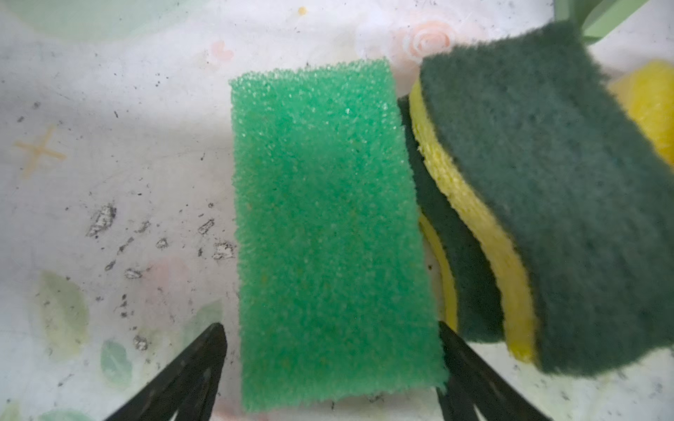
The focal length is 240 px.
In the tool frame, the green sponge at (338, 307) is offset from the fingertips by 0.4 cm right, 2.4 cm up and 0.6 cm back.
